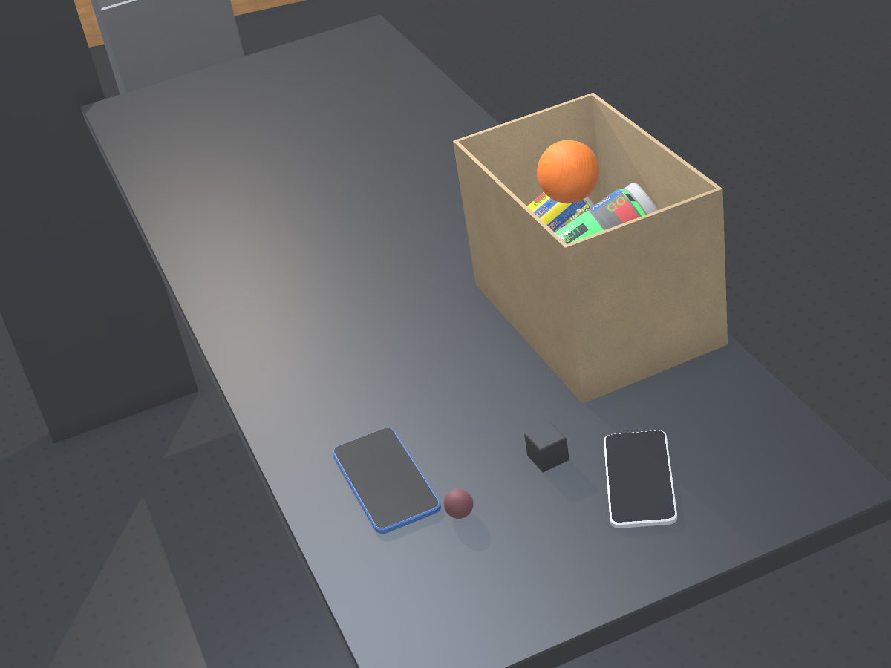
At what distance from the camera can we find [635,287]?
62.41 inches

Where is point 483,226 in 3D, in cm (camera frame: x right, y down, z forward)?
(4.8, -13.6, 175.2)

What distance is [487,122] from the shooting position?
2.243 metres

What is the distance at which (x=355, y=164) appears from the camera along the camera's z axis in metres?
2.193

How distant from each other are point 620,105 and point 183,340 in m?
1.357

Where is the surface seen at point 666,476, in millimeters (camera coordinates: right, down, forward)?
(239, 154, 1512)

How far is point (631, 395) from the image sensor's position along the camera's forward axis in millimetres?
1642

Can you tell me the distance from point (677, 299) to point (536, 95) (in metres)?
2.298

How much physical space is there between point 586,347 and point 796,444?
25.7cm

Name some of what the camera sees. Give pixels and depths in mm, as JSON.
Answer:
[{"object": "phone", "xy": [639, 479], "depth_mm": 1513}, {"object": "ball", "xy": [458, 503], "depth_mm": 1497}]

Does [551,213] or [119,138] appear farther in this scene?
[119,138]

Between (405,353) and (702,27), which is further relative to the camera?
(702,27)

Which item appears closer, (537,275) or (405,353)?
(537,275)

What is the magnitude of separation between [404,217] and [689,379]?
57.0 cm

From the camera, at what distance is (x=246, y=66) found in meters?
2.552

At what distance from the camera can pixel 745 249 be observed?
3.094 m

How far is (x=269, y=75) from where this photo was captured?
8.224 feet

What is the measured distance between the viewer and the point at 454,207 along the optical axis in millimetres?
2045
